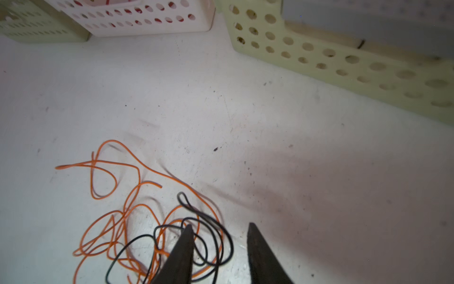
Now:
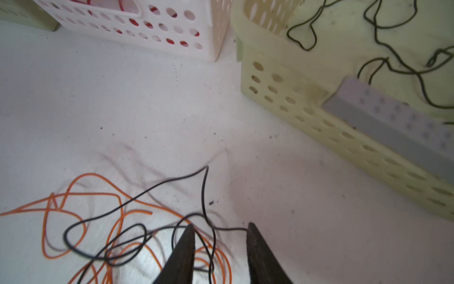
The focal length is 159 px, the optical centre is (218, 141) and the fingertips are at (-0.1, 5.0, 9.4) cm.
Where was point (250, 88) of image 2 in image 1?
[238, 40]
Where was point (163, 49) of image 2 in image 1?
[165, 30]
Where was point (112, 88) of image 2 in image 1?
[130, 73]
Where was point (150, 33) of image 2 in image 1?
[152, 16]
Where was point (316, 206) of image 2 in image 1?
[314, 138]
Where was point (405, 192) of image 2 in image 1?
[408, 104]
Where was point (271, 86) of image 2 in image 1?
[251, 28]
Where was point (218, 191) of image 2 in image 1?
[221, 139]
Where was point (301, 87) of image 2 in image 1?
[270, 13]
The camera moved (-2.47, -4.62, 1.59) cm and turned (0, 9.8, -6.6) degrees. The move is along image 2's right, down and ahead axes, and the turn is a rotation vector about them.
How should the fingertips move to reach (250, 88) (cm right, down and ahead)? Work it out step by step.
Same point in image 1: (238, 40)
Lens distortion: small, but non-square pixels can throw off triangulation
Estimated depth ≈ 13.9 cm
Right of the camera ≈ 2.8 cm
Down from the camera ≈ -4.3 cm
From the fingertips = (right, down, depth) - fingertips = (2.8, -4.3, 13.9) - (-0.1, 5.0, 9.4) = (2.9, -9.3, 4.5) cm
Between the fingers? no
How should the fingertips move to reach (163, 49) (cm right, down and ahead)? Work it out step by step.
Same point in image 1: (165, 30)
Lens distortion: small, but non-square pixels can throw off triangulation
Estimated depth ≈ 17.1 cm
Right of the camera ≈ -5.9 cm
Down from the camera ≈ -9.3 cm
From the fingertips = (right, down, depth) - fingertips = (-5.9, -9.3, 17.1) - (-0.1, 5.0, 9.4) = (-5.8, -14.3, 7.7) cm
Between the fingers? no
